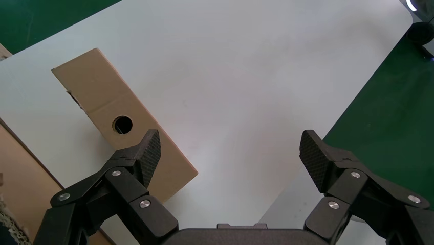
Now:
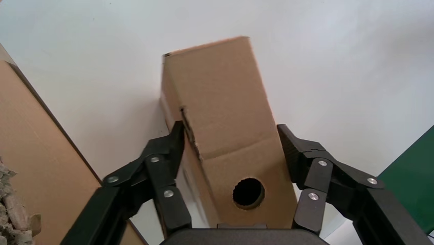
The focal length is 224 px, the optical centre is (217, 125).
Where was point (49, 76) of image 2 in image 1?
[21, 118]
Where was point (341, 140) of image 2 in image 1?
[271, 131]
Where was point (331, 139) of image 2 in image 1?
[262, 131]
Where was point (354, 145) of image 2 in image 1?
[284, 133]
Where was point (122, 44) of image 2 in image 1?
hidden
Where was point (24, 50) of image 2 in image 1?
[1, 102]
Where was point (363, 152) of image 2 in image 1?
[294, 138]
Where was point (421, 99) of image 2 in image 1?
[332, 88]
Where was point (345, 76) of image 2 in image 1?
[260, 81]
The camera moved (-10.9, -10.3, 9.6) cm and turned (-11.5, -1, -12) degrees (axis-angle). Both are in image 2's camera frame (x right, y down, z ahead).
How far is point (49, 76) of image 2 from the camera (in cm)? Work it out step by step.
In image 1: (21, 118)
Lens distortion: small
Corrected for the turn = (21, 118) rotated by (11.5, 1, 12) degrees = (30, 31)
Parallax in y = 31 - 76 = -45 px
Pixels from centre = 31 - 125 = -94 px
Depth = (focal length · move down - pixels from centre · move ahead) / parallax = (224 · (-10.3) - (-94) · 9.6) / (-45) = (-2307.2 - (-902.4)) / (-45) = -1404.8 / (-45) = 31.2 cm
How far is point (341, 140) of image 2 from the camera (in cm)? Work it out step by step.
In image 1: (271, 131)
Lens distortion: small
Corrected for the turn = (271, 131) rotated by (11.5, 1, 12) degrees = (278, 98)
Parallax in x = 278 - 341 = -63 px
Pixels from centre = 278 - 217 = 61 px
Depth = (focal length · move right - pixels from centre · move ahead) / parallax = (224 · (-10.9) - 61 · 9.6) / (-63) = (-2441.6 - 585.6) / (-63) = -3027.2 / (-63) = 48.1 cm
